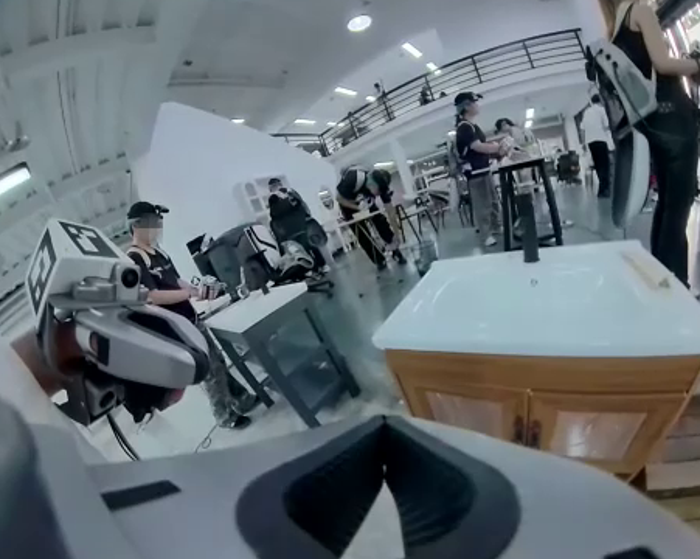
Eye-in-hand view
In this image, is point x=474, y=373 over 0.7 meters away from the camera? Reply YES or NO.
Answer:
NO
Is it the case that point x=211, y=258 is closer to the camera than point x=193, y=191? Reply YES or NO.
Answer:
YES
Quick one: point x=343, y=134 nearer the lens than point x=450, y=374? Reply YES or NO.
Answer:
NO
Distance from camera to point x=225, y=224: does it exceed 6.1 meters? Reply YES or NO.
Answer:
NO
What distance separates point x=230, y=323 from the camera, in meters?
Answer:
1.14 meters
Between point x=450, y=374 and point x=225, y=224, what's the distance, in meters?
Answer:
3.89 meters
